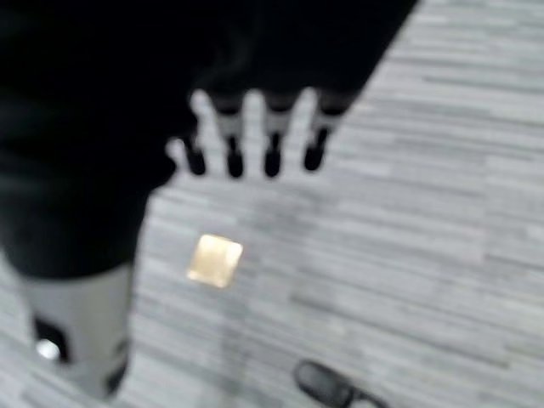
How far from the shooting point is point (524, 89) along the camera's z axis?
0.632 m

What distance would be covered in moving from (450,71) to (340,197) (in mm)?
452

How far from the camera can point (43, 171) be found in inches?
2.71

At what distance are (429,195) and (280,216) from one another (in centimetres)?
32.4

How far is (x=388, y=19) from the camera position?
2.78 inches

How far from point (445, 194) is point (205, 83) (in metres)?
0.649

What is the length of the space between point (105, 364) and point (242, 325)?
46.1 cm

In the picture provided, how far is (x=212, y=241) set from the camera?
25.32 inches

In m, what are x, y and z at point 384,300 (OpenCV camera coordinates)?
(0.242, 0.161, 0.519)

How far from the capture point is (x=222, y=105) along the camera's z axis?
11.2cm

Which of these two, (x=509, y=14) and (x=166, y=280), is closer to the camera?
(x=166, y=280)

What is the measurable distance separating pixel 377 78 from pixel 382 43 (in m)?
0.775

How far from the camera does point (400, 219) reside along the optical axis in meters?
0.570

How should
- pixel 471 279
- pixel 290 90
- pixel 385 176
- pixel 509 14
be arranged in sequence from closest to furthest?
pixel 290 90, pixel 471 279, pixel 385 176, pixel 509 14

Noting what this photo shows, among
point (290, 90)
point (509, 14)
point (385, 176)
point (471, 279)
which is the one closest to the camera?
point (290, 90)

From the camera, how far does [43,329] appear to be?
102 mm

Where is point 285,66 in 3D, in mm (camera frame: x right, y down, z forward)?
(8, -44, 78)

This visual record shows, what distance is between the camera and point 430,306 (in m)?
0.500

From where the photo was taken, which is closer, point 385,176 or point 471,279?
point 471,279

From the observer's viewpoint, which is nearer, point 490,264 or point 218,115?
point 218,115

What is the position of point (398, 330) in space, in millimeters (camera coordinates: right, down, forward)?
(256, 209, 496)

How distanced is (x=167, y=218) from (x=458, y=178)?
68.3cm

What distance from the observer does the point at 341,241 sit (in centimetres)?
57.8
